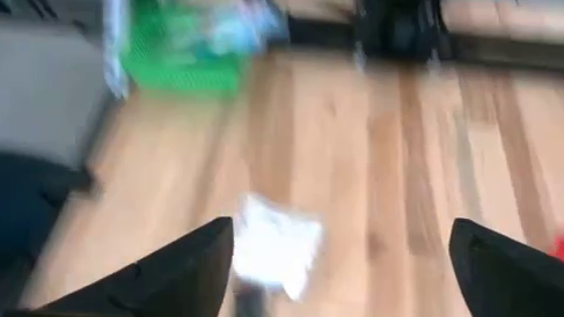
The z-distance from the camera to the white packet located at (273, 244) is 36 cm.
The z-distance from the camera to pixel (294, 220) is 40 cm.
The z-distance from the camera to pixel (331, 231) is 40 cm.
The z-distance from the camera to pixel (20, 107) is 150 cm.
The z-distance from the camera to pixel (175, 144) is 47 cm.
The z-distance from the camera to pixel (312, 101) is 51 cm.
